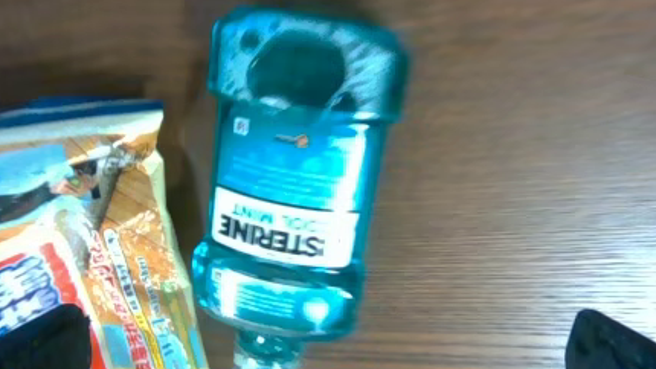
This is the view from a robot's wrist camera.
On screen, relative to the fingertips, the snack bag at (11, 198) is higher.
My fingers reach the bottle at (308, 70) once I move 1 cm left, 2 cm up and 10 cm forward.
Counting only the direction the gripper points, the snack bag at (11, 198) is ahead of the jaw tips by 9 cm.
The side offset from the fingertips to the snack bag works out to 12 cm left.
